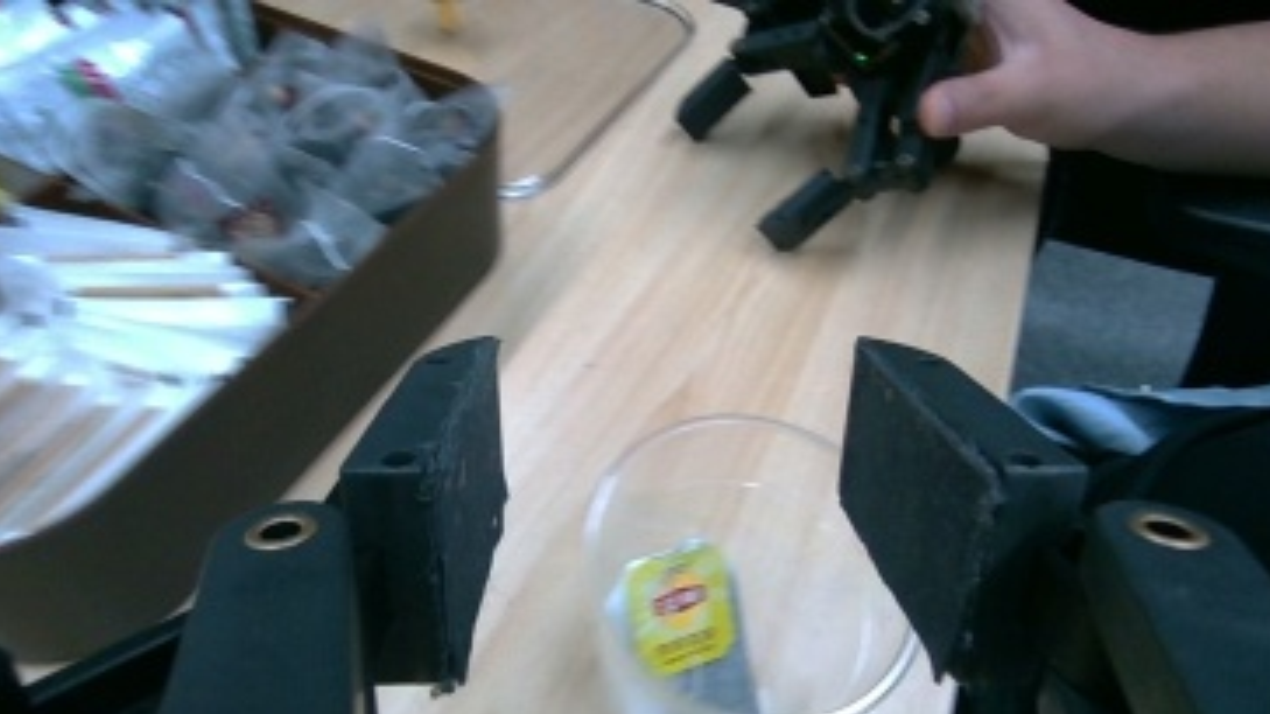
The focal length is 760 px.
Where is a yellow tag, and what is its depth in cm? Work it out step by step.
Position in the image: (680, 621)
Edge pixels: (666, 554), (698, 666)
Apparent span = √((698 − 666)² + (666 − 554)²) = 116 px
True span ≈ 3.2 cm
Depth = focal length × true span ÷ apparent span = 760 × 3.2 ÷ 116 = 21.0 cm
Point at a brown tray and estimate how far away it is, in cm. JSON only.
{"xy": [54, 593], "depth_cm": 19.1}
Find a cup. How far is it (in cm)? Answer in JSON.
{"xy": [753, 628], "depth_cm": 22.9}
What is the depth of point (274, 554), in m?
0.071
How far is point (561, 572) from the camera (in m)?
0.251
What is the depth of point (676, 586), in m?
0.201
